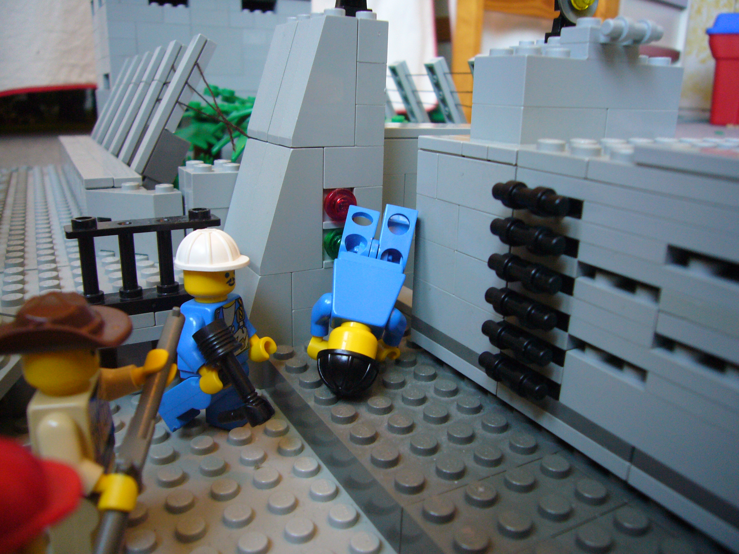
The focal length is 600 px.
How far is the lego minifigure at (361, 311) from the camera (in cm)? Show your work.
Edge pixels: (371, 209), (348, 396)
True size ≈ 4.2 cm
Size in the image = √((371 − 348)² + (396 − 209)²) = 188 px
Distance from the camera = focal length × true size ÷ size in the image = 600 × 4.2 ÷ 188 = 13.4 cm
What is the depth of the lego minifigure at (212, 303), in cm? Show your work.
Edge pixels: (228, 234), (210, 423)
True size ≈ 3.9 cm
Size in the image = √((228 − 210)² + (423 − 234)²) = 190 px
Distance from the camera = focal length × true size ÷ size in the image = 600 × 3.9 ÷ 190 = 12.3 cm
